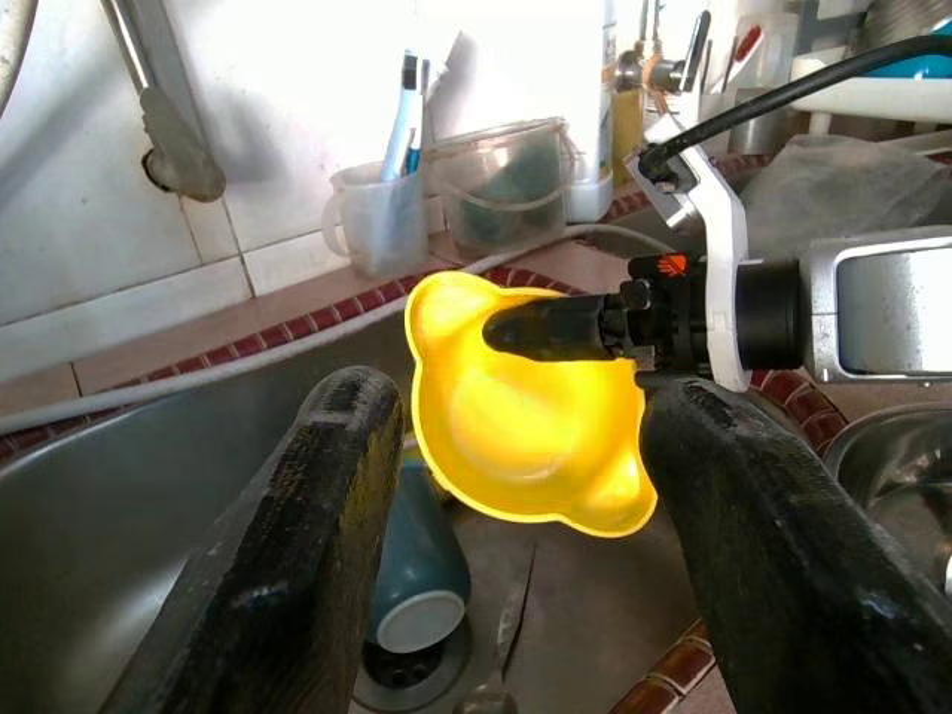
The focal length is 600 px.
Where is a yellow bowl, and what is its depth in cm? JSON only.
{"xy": [527, 439], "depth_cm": 30.3}
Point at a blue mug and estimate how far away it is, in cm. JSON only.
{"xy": [421, 591], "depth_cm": 35.1}
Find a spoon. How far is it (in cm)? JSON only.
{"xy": [510, 624], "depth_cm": 38.5}
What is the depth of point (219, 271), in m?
0.458
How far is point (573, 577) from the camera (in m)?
0.410
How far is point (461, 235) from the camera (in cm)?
48.7
